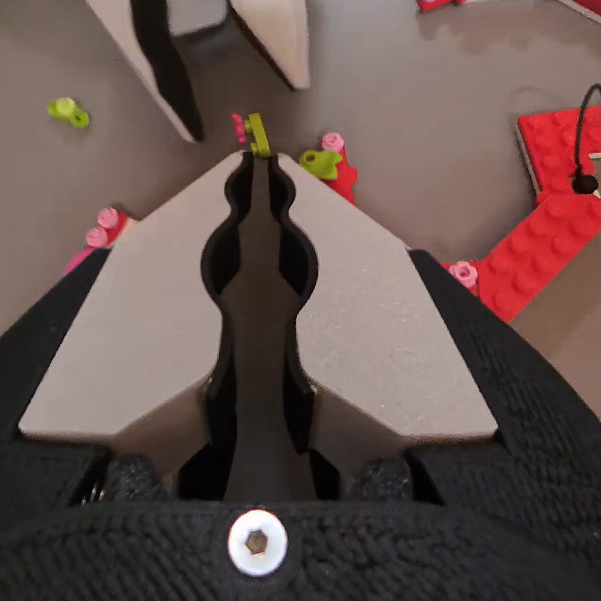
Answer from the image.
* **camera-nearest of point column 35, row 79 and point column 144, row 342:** Point column 144, row 342
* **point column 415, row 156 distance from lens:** 0.172 m
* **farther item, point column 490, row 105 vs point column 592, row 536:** Point column 490, row 105
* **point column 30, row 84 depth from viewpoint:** 0.205 m
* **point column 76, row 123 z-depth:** 0.191 m
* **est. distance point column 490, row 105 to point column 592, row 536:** 0.149 m
